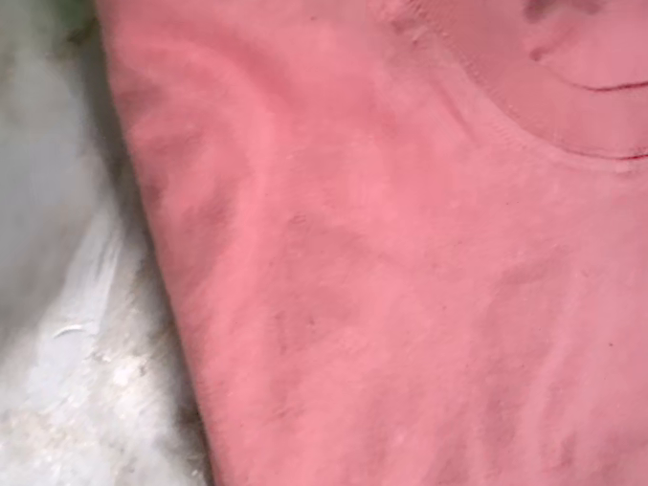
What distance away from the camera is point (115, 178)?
0.465ft

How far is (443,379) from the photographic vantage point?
0.19 meters

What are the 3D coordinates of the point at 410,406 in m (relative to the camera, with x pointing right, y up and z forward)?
(0.019, -0.040, 0.187)

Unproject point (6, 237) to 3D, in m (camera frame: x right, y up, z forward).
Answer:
(-0.068, 0.001, 0.127)

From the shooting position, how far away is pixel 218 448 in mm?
154

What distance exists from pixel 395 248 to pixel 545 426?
0.259ft

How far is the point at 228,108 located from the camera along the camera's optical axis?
136mm

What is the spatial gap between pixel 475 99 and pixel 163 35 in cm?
8.3

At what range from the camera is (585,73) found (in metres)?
0.20

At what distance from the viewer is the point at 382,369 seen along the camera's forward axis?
0.588 ft

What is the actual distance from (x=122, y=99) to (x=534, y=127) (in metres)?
0.11

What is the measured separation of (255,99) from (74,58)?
41mm

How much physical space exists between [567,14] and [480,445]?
0.11 meters

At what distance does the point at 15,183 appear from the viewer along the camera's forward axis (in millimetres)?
127

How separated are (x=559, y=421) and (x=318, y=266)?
0.331 ft

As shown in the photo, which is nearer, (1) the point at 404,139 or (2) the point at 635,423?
(1) the point at 404,139

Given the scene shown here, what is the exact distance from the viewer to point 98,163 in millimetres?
139

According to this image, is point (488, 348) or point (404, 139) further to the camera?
point (488, 348)

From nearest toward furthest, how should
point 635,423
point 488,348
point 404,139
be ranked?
1. point 404,139
2. point 488,348
3. point 635,423

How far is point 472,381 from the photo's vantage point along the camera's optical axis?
200 millimetres

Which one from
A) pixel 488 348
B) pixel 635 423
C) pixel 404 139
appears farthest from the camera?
pixel 635 423

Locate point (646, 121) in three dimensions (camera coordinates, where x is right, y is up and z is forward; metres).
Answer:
(0.086, 0.034, 0.225)
